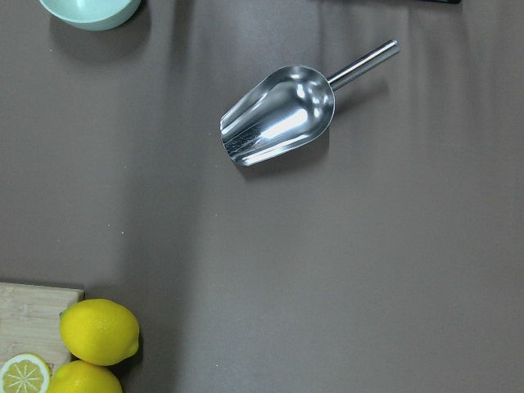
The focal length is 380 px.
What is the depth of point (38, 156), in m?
0.483
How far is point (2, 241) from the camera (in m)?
0.470
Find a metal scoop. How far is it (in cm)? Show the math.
Location: (286, 112)
Opposite edges: (296, 66), (327, 127)
Size in the image = √((327 − 296)² + (127 − 66)²) = 68 px
True size ≈ 8.4 cm
Depth = focal length × true size ÷ size in the image = 380 × 8.4 ÷ 68 = 46.9 cm
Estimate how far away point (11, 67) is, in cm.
49.8
